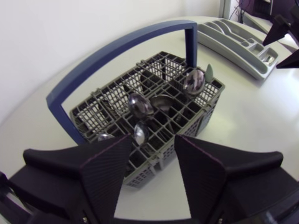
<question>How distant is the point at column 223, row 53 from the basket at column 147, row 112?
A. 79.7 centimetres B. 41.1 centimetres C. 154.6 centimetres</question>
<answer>B</answer>
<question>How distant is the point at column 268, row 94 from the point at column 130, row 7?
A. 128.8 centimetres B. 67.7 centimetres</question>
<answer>B</answer>
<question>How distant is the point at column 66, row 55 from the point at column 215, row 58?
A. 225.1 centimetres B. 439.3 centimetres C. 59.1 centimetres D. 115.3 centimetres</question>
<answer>C</answer>
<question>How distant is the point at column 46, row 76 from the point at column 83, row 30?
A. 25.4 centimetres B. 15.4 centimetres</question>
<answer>A</answer>
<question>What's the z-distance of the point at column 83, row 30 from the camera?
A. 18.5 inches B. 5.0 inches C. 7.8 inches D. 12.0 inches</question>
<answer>A</answer>
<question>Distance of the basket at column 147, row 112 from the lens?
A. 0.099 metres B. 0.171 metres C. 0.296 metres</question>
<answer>B</answer>
